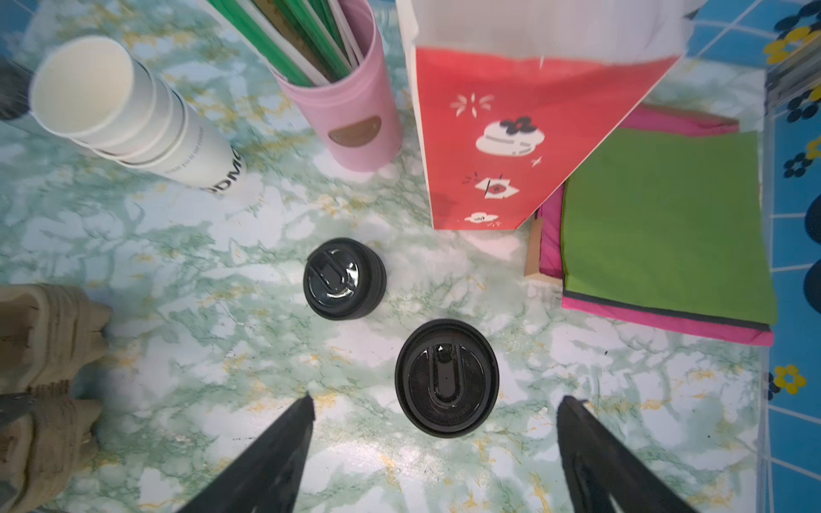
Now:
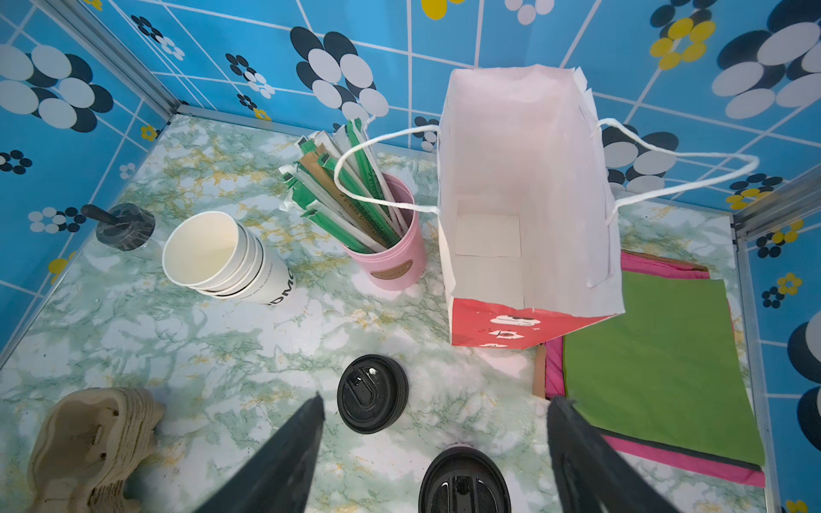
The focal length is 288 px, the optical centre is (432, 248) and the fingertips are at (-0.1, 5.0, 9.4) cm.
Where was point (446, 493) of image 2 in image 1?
[425, 361]
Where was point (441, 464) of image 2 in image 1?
[418, 337]
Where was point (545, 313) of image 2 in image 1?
[560, 71]
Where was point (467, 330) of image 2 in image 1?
[448, 180]
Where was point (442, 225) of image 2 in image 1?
out of view
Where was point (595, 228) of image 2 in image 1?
out of view
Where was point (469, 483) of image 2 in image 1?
[451, 351]
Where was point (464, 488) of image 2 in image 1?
[446, 356]
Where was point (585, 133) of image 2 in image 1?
out of view
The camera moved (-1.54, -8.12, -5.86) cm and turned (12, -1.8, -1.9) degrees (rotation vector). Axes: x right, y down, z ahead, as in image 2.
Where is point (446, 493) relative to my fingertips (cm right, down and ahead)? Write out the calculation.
Same point in image 1: (425, 361)
Lens distortion: small, but non-square pixels can throw off triangulation
Depth ≈ 27.0 cm
Right of the camera ≈ 1.1 cm
Down from the camera ≈ 21.6 cm
Offset = (right, down, depth) - fingertips = (1.1, 21.6, 27.0) - (-0.1, 5.0, 9.4) = (1.2, 16.6, 17.6) cm
Between the fingers? no
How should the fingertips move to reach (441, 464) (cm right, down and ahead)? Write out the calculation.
Same point in image 1: (418, 337)
Lens distortion: small, but non-square pixels can throw off triangulation
Depth ≈ 29.0 cm
Right of the camera ≈ 0.7 cm
Down from the camera ≈ 20.4 cm
Offset = (right, down, depth) - fingertips = (0.7, 20.4, 29.0) - (-0.1, 5.0, 9.4) = (0.8, 15.4, 19.6) cm
Between the fingers? no
